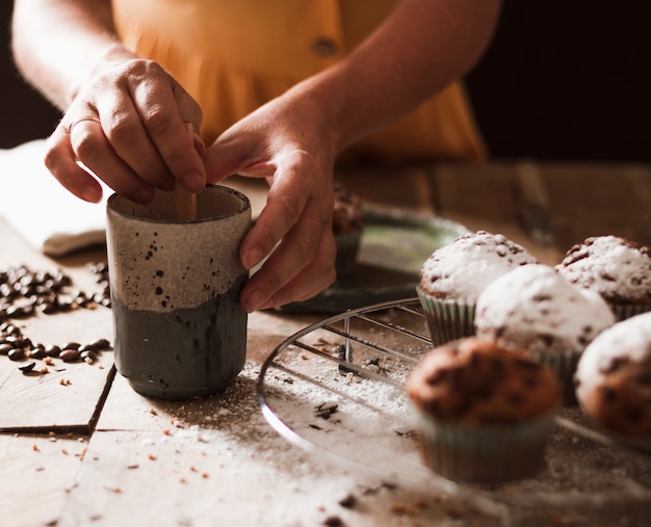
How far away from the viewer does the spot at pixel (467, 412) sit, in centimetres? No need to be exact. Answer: roughly 60 centimetres
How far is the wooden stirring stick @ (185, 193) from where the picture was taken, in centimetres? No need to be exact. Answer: roughly 71 centimetres
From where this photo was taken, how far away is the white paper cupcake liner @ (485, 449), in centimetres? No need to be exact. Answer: roughly 61 centimetres
